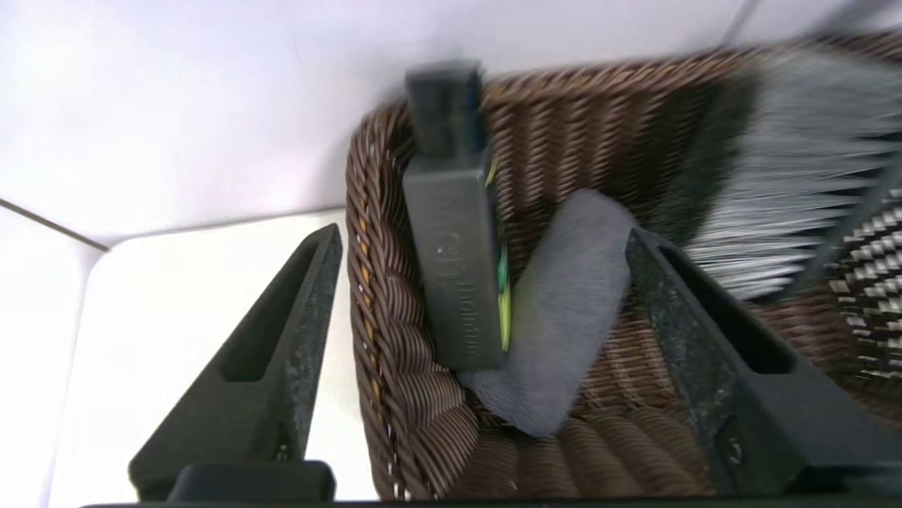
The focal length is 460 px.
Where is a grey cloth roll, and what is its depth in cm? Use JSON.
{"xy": [574, 281], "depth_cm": 23.1}
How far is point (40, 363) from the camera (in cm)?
28.0
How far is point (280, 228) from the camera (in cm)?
33.0
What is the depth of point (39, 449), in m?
0.272
